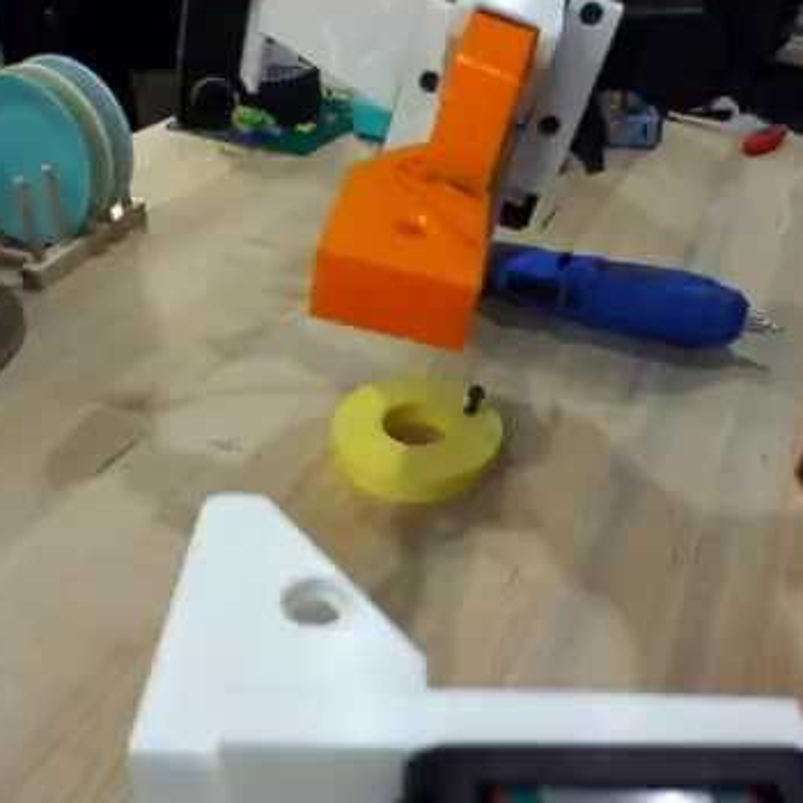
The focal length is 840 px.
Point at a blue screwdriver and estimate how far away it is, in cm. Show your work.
Location: (634, 299)
Endpoints: (627, 333), (641, 266)
Apparent span = sqrt((641 - 627)**2 + (333 - 266)**2) = 68 px
Real span ~ 4.3 cm
Depth = focal length * real span / apparent span = 840 * 4.3 / 68 = 53.1 cm
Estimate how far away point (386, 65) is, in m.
0.334
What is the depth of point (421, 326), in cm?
19.6
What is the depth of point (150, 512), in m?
0.398
